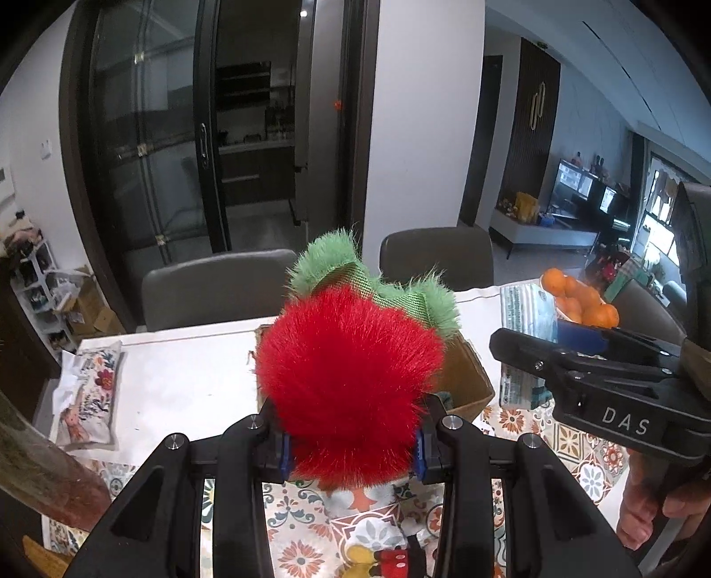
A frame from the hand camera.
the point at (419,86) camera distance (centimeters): 96
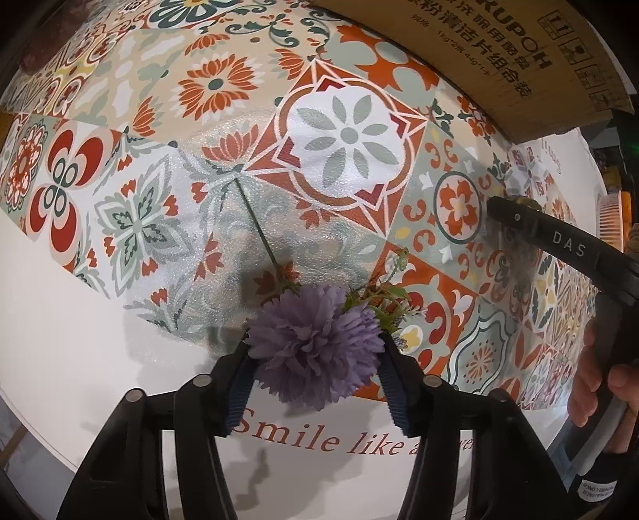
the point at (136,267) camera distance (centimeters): 12
